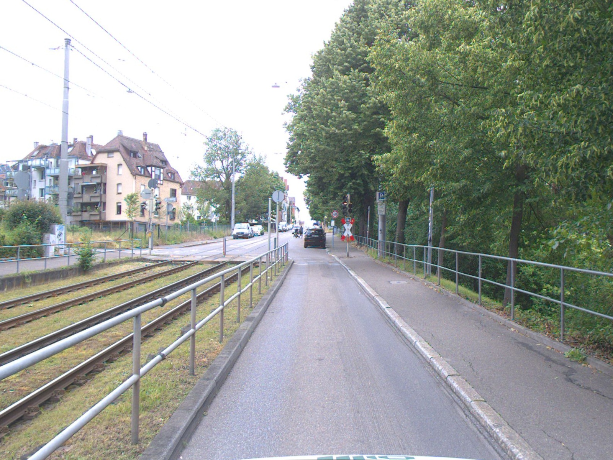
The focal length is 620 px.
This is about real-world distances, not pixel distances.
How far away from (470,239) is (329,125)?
30.4 ft

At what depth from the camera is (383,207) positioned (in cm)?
3367

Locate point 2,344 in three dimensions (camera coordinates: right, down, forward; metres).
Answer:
(-5.49, 1.97, 11.45)

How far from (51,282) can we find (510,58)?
19201 mm

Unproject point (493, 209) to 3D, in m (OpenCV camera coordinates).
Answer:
(3.88, -0.41, 12.71)

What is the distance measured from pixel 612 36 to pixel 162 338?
967 centimetres

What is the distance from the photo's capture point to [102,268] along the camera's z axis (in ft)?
89.8

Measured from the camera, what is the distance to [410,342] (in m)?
8.88

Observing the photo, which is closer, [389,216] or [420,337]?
[420,337]

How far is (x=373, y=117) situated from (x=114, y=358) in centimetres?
1661

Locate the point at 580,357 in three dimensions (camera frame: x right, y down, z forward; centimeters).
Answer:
(323, 143, 717)

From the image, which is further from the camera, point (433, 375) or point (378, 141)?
point (378, 141)

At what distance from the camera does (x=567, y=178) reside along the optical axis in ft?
17.8

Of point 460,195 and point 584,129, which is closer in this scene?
point 584,129

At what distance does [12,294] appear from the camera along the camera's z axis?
747 inches

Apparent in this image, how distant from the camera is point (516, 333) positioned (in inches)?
361

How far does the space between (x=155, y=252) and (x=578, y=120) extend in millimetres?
35609

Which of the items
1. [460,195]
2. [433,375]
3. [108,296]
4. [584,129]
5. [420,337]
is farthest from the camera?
[108,296]

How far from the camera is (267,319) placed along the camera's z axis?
11096mm

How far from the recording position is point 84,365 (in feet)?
33.1

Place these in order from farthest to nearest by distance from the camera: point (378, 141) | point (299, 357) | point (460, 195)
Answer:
1. point (378, 141)
2. point (460, 195)
3. point (299, 357)

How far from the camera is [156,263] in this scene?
3224cm

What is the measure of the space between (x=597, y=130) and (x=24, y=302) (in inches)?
617
